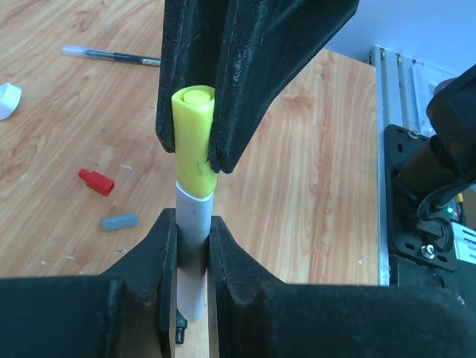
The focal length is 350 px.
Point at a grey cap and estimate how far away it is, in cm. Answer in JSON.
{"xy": [119, 220], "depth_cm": 30.4}
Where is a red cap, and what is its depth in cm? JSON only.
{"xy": [96, 181], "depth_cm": 31.9}
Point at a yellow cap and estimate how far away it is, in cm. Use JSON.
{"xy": [195, 135], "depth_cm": 8.9}
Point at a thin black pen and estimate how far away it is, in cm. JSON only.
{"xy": [114, 57], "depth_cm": 43.4}
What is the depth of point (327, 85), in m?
0.497
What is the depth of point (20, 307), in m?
0.033
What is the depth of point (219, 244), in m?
0.104
